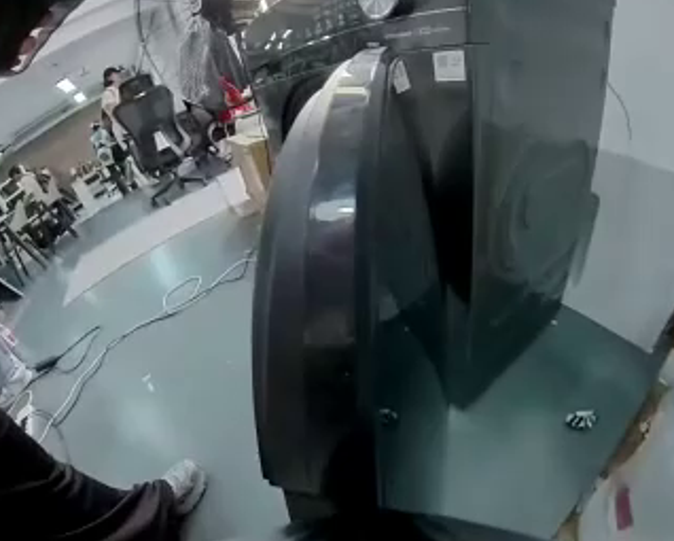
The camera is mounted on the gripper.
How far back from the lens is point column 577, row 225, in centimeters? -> 65.5 cm
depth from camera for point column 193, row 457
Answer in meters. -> 0.776 m
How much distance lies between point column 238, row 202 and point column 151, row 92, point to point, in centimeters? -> 136.0 cm
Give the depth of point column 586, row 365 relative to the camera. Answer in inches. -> 25.9 in
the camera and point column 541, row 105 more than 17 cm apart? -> yes
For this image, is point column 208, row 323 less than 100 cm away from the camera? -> no
